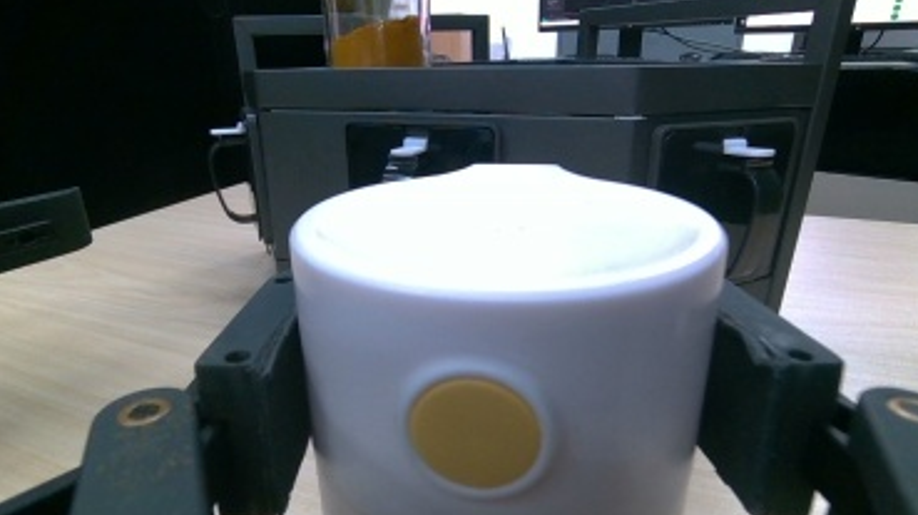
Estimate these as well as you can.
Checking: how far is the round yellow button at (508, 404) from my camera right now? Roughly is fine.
About 6 centimeters.
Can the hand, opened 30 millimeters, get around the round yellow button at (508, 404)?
Yes.
